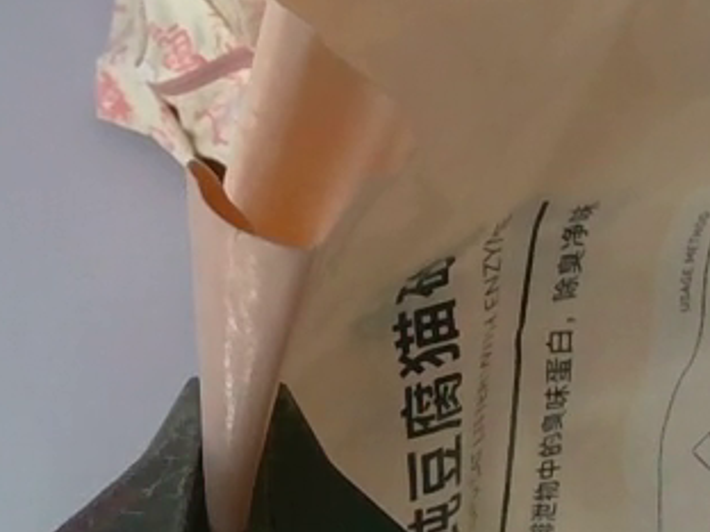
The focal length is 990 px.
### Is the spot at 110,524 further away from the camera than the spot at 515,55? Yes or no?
No

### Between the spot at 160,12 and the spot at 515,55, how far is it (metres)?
0.578 meters

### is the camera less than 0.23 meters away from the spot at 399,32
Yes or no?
Yes

